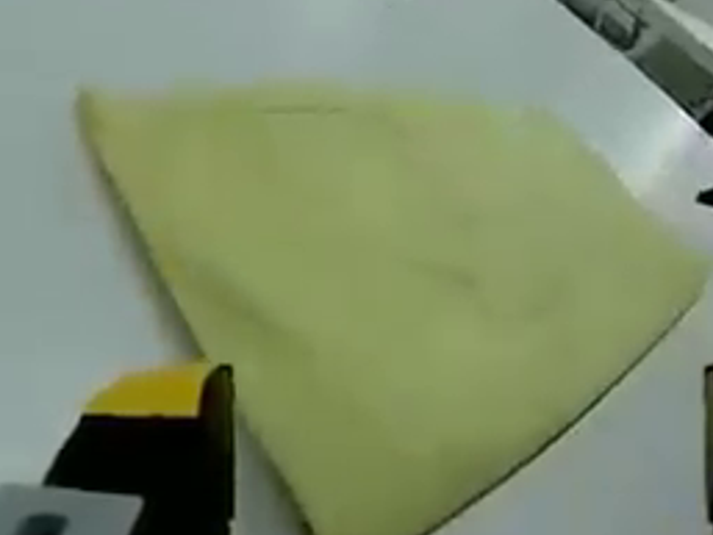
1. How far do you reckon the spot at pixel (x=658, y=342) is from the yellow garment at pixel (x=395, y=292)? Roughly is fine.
17 centimeters
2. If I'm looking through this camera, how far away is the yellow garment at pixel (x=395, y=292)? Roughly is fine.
24 centimeters
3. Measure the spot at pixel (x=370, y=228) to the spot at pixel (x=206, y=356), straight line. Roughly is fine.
10 centimeters
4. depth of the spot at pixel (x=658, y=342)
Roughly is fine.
30 centimeters
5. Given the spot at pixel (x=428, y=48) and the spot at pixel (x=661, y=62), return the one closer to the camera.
the spot at pixel (x=428, y=48)
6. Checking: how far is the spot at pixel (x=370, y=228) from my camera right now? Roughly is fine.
26 centimeters
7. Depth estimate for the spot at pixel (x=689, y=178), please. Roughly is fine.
53 centimeters
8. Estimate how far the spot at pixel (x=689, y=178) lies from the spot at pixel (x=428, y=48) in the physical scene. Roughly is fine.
32 centimeters
